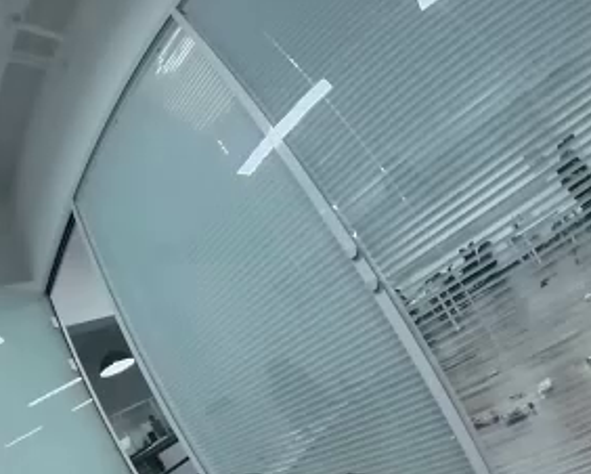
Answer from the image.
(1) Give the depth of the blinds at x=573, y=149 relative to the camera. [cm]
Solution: 60.8
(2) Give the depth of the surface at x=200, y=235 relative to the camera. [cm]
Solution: 116.0
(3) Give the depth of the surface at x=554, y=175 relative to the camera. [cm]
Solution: 62.9
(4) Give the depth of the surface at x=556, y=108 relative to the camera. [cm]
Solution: 62.8
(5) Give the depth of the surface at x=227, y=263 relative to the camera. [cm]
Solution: 109.0
